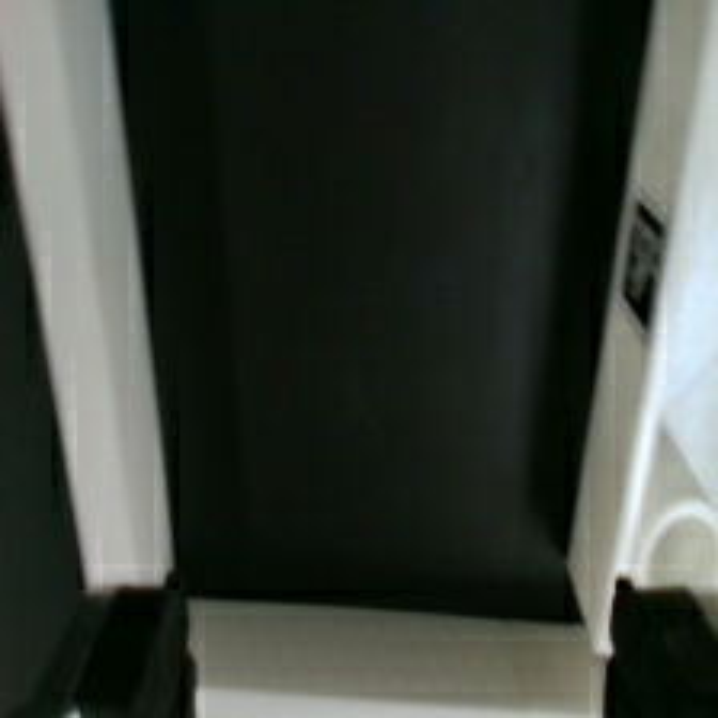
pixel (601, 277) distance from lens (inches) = 7.5
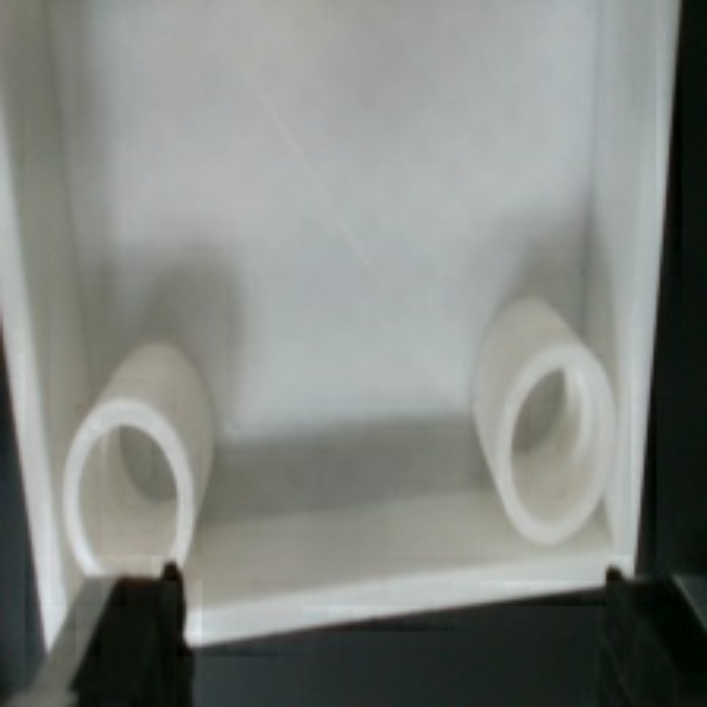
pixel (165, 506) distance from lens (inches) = 6.1
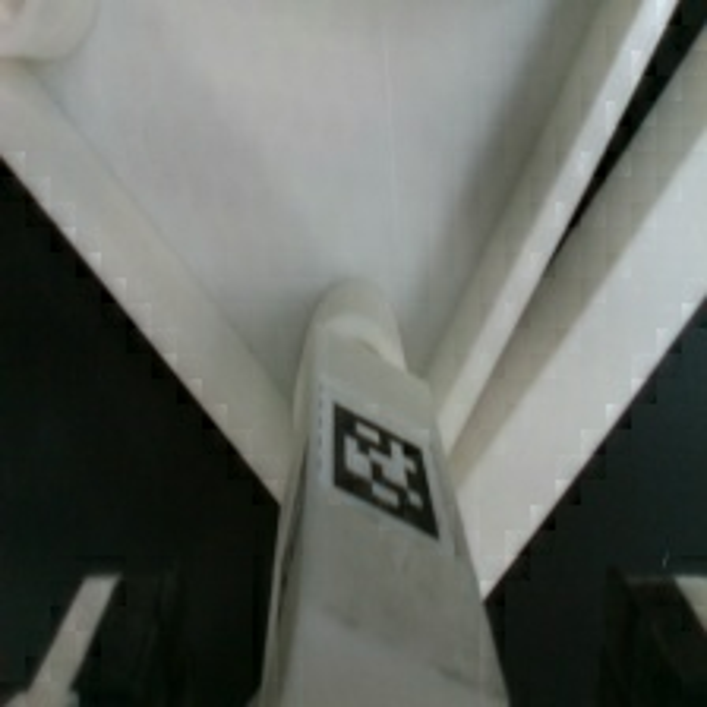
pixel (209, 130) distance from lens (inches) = 6.0
